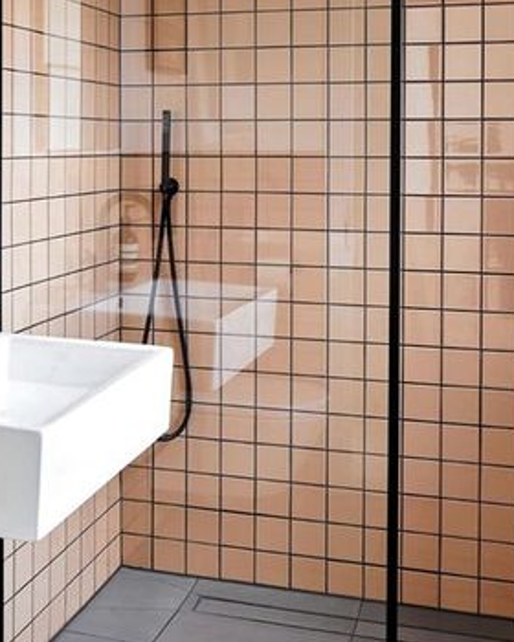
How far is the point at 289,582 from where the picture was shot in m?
2.60

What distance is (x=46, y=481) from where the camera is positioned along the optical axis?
1753mm

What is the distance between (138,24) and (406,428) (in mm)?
1483

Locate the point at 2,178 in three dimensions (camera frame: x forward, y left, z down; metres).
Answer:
(2.55, 0.63, -0.35)

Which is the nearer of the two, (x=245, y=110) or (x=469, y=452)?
(x=245, y=110)

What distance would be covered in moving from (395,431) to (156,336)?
0.60m

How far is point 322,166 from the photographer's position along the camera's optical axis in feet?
7.92

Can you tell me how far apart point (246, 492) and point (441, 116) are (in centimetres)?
126

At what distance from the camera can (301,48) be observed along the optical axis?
7.79ft

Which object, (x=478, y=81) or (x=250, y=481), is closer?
(x=250, y=481)

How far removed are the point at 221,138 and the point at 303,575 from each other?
1058 mm

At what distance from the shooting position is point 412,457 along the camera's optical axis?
3234 millimetres

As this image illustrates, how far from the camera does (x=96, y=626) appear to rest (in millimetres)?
2702

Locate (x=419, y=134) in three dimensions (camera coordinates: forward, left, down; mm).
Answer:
(3099, -477, -549)

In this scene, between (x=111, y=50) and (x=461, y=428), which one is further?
(x=461, y=428)

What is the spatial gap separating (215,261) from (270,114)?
37 cm

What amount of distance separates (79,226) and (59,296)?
0.60 ft

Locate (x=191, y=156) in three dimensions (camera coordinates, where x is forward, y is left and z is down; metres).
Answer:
(2.47, 0.15, -0.39)

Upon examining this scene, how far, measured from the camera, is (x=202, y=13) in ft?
7.90

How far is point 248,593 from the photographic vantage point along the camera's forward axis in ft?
8.63

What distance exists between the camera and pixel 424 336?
10.4 ft
